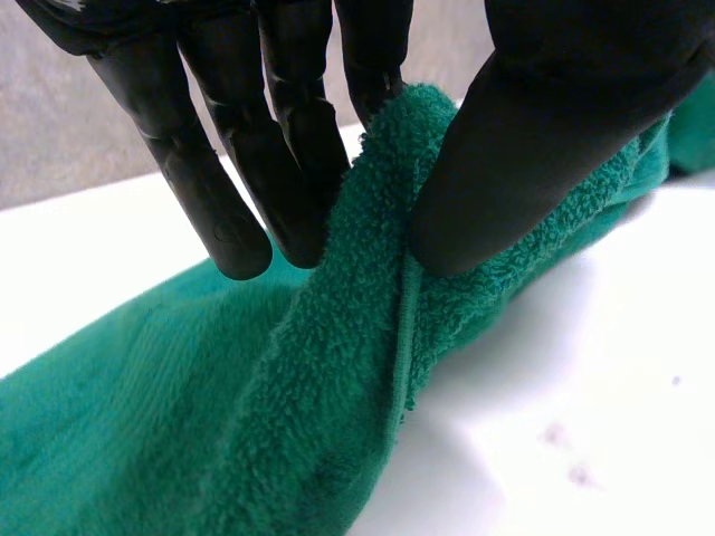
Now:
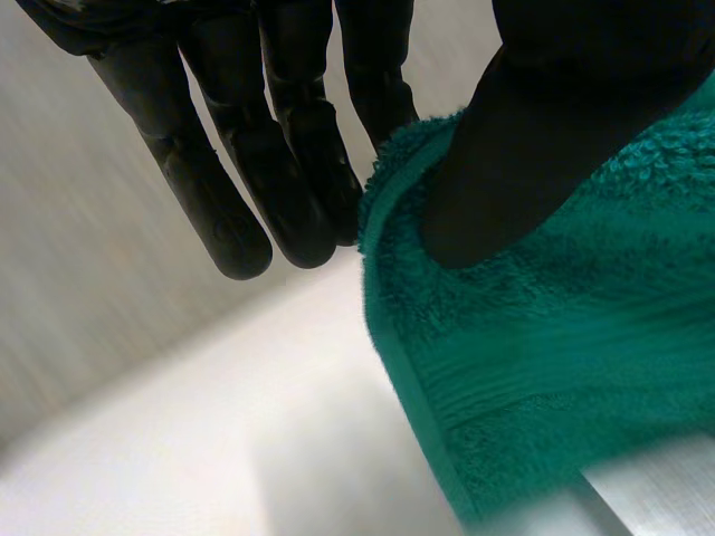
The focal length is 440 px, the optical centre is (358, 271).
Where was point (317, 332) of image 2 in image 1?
[42, 237]
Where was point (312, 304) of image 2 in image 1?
[60, 215]
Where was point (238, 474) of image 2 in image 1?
out of view
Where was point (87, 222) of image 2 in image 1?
out of view
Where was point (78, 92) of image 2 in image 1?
out of view
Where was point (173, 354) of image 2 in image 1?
out of view
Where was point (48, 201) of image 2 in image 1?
out of view
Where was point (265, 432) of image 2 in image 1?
out of view
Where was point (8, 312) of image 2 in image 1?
out of view
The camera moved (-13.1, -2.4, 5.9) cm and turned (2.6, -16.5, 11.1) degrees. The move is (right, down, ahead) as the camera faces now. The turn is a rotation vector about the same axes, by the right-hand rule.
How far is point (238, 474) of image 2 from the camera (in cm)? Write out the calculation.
Same point in image 1: out of view, so can't triangulate
Estimated depth ≈ 28.0 cm
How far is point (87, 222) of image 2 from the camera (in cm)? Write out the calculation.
Same point in image 1: out of view, so can't triangulate
Estimated depth ≈ 52.9 cm
